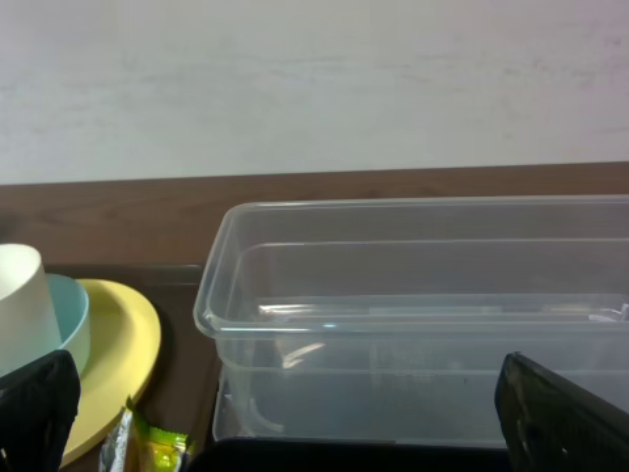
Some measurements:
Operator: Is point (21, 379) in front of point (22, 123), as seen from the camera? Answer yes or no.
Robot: Yes.
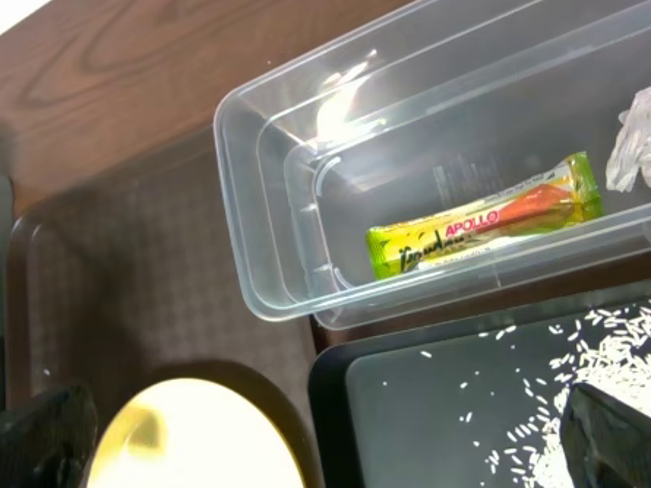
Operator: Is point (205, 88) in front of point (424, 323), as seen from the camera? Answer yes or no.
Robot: No.
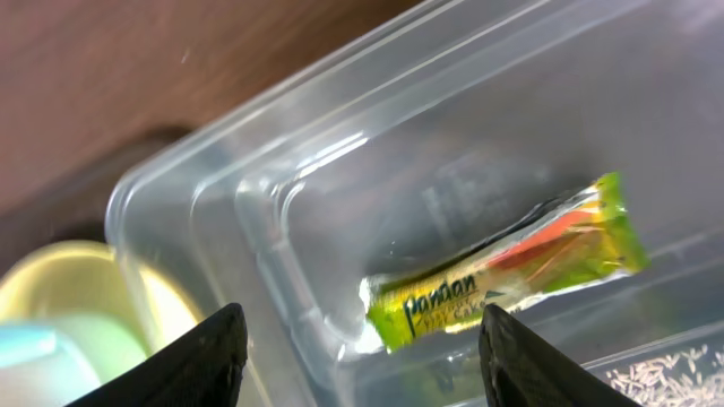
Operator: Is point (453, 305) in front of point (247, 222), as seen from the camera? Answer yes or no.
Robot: Yes.
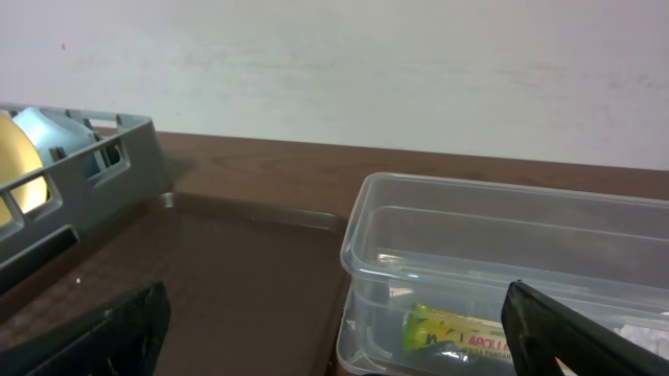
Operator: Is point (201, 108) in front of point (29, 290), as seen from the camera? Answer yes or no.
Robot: No.
